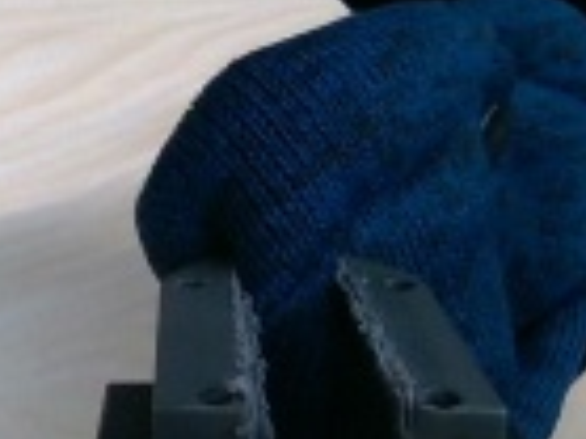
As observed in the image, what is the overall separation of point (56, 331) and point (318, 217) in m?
0.149

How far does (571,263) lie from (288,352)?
0.077 meters

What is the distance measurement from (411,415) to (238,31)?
363 mm

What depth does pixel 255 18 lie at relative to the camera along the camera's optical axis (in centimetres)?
44.2

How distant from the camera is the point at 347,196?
119 millimetres

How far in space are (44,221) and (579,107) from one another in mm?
158

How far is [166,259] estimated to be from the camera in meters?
0.135

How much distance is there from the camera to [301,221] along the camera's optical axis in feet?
0.378

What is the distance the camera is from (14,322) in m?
0.238

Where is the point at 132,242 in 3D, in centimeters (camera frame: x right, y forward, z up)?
(-5.1, 28.7, -0.7)

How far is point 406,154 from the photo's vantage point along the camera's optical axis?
0.125m

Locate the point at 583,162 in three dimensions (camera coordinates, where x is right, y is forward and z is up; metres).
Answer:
(0.053, 0.176, 0.010)

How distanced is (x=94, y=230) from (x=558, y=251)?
0.511ft

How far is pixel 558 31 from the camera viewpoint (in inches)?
6.90

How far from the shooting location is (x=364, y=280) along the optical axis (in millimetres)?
106

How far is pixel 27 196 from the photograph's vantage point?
27.2 centimetres

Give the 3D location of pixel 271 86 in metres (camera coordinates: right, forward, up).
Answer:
(-0.003, 0.122, 0.017)
